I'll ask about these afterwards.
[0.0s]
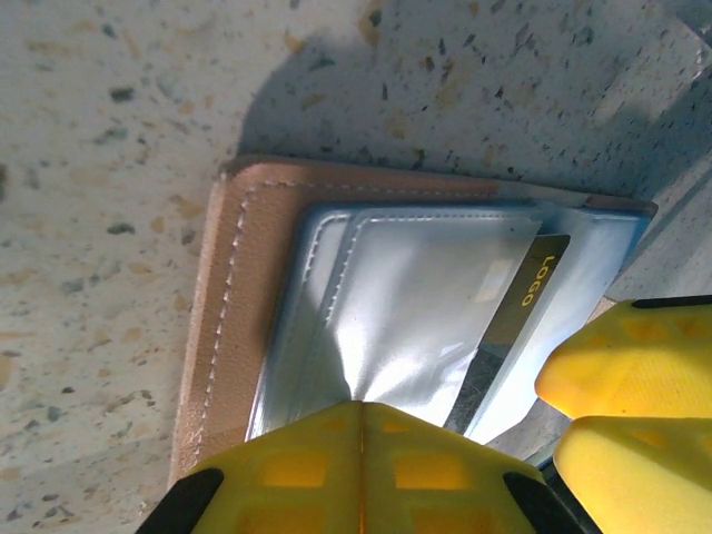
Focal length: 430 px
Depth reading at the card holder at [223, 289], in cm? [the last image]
6 centimeters.

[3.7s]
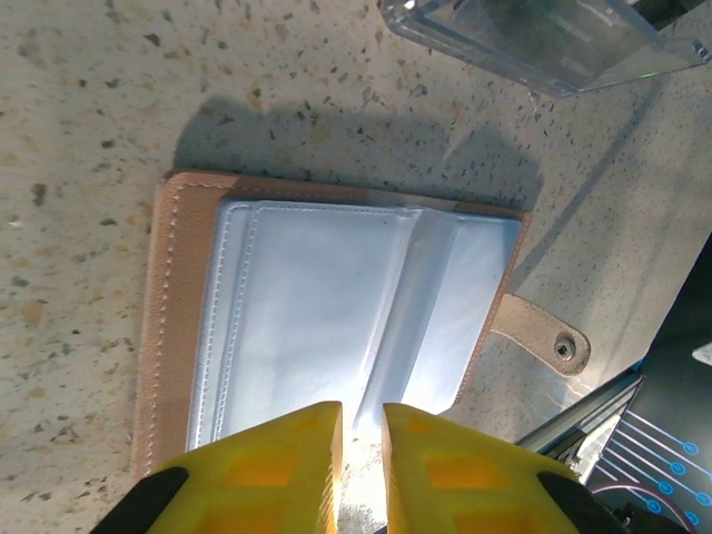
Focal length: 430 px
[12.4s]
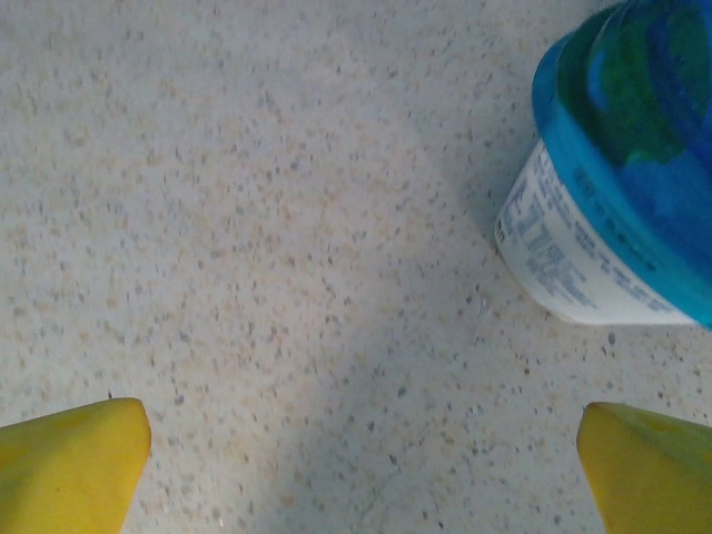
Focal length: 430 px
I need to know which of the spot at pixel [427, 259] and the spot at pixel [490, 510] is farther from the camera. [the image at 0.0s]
The spot at pixel [427, 259].

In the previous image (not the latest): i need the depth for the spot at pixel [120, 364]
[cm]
10 centimeters.

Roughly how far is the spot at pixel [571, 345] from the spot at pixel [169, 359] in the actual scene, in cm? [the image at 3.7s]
16 centimeters.

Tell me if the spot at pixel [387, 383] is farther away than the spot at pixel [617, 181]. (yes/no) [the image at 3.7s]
No.

